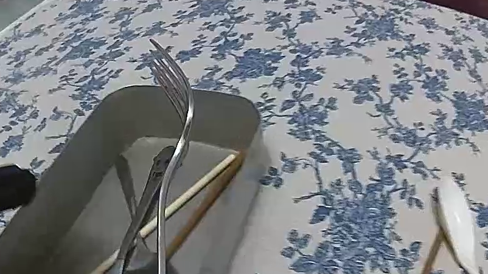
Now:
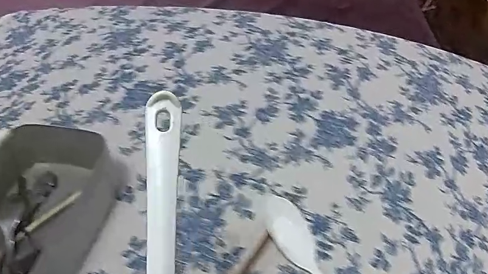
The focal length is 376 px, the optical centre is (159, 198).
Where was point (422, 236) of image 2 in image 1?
out of view
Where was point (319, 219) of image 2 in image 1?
[482, 209]
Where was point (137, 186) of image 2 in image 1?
[283, 167]
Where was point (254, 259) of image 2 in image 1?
[433, 255]
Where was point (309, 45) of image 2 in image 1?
[416, 23]
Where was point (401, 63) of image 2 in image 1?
out of view
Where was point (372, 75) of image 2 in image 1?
[484, 58]
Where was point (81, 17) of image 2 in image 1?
out of view
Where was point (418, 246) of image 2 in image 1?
out of view
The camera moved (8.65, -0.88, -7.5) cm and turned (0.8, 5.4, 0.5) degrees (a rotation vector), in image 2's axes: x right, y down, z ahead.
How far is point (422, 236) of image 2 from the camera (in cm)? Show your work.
In image 1: out of view, so can't triangulate
Depth ~ 27.0 cm
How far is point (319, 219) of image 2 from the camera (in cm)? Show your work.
In image 1: (482, 209)
Lens distortion: too large to triangulate
Depth ~ 30.0 cm
